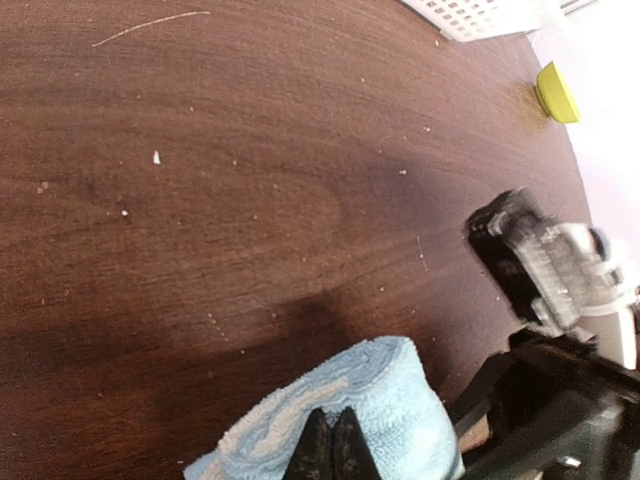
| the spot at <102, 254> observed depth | 0.085 metres |
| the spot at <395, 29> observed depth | 0.204 metres |
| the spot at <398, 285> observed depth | 0.155 metres |
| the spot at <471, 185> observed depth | 0.217 metres |
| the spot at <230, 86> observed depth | 0.120 metres |
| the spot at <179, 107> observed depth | 0.106 metres |
